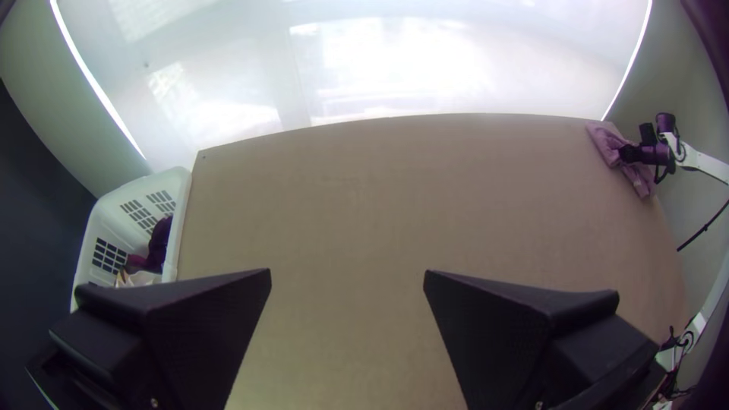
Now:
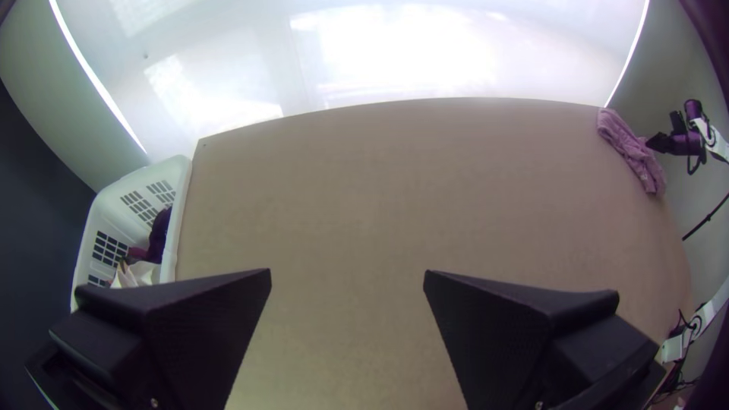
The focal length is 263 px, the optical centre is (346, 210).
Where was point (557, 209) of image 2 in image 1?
[552, 226]
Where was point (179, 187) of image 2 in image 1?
[179, 197]
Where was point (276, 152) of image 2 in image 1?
[275, 167]
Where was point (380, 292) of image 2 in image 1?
[376, 308]
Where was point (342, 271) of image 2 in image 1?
[339, 287]
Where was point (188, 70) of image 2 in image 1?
[189, 79]
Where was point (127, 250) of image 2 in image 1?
[126, 258]
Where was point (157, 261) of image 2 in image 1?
[157, 271]
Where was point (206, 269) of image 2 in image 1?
hidden
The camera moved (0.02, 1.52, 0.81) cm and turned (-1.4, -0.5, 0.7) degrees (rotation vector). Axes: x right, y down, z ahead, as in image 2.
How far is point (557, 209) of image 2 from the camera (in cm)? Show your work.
In image 1: (552, 226)
Lens distortion: too large to triangulate
Depth ≈ 33.0 cm
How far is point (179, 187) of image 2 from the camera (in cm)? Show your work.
In image 1: (179, 197)
Lens distortion: too large to triangulate
Depth ≈ 41.9 cm
